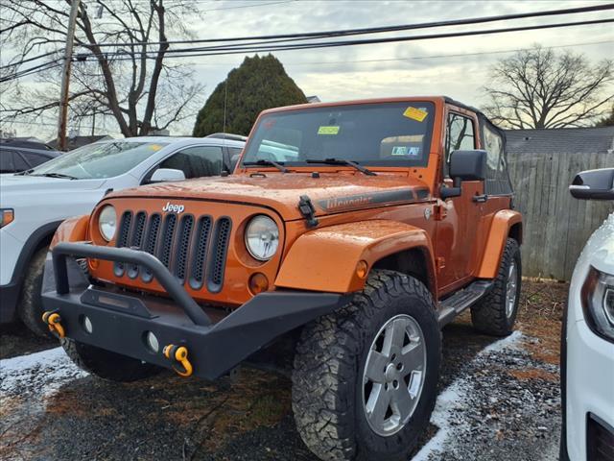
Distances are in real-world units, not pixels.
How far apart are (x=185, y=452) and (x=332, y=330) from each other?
3.62 ft

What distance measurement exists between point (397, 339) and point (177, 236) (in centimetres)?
120

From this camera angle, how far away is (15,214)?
3924mm

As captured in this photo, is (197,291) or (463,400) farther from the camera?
(463,400)

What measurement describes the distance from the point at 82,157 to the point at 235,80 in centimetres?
2035

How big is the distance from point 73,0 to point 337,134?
53.6ft

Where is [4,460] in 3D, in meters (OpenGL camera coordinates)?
(-1.52, -1.16, -2.52)

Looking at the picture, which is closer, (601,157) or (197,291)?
(197,291)

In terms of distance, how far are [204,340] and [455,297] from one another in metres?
2.28

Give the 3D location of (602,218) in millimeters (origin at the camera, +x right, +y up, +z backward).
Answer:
(4125, 168, -6992)

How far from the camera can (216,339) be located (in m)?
2.02

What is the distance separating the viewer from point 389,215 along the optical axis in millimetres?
2826

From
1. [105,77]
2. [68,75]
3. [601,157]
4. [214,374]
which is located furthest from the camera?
[105,77]

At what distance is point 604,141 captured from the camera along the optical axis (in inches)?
1073

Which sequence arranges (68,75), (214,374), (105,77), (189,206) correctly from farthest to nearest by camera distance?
(105,77) → (68,75) → (189,206) → (214,374)

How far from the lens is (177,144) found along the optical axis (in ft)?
17.5

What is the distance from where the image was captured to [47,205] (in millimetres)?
4141

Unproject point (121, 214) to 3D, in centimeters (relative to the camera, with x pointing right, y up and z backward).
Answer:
(-102, 9, -273)

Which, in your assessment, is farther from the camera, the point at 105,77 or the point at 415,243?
the point at 105,77

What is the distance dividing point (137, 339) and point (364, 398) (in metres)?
1.06

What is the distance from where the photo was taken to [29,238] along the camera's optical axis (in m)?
3.96

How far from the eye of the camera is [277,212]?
2.27 meters

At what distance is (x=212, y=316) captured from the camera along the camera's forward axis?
7.62 ft
